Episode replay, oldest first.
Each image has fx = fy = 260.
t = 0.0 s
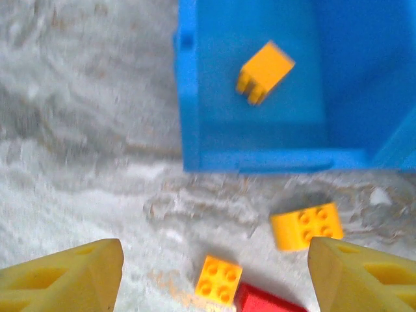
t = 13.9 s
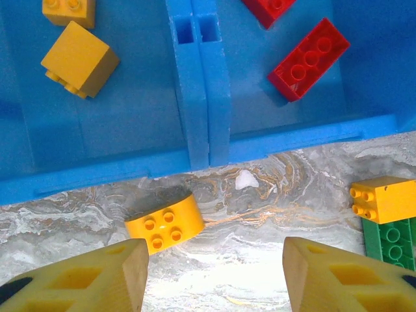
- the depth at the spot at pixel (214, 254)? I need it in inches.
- 9.1 in.
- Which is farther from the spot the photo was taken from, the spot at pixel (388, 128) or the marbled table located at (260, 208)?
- The marbled table located at (260, 208).
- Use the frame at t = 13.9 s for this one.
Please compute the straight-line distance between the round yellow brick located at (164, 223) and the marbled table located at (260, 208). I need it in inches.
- 3.5 in.
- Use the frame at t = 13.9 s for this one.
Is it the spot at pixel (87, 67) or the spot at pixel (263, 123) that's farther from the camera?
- The spot at pixel (263, 123).
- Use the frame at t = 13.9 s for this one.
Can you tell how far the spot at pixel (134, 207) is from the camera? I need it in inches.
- 8.7 in.
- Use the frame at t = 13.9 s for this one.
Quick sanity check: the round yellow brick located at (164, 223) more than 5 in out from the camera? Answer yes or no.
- Yes.
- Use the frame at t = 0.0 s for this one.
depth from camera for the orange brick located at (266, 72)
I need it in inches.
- 8.8 in.
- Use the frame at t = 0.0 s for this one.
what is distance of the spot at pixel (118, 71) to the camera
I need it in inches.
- 10.0 in.
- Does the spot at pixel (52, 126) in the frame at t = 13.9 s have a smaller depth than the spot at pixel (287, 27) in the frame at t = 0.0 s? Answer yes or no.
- Yes.
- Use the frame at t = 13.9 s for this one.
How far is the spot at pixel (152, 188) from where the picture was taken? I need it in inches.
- 8.8 in.
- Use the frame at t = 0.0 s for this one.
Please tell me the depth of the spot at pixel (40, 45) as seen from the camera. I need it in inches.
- 10.0 in.
